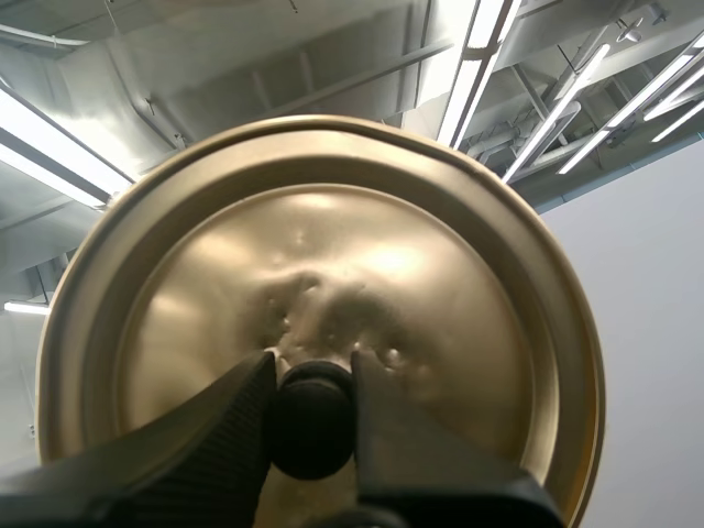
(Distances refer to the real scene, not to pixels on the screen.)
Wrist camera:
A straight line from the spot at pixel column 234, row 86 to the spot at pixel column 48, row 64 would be 0.78 metres long.
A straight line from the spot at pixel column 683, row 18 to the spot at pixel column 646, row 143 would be 1.98 metres long.
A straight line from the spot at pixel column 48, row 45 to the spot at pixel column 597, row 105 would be 4.57 metres long.
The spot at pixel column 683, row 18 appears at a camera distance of 2.89 metres.
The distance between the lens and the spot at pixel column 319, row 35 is 2.02 metres.
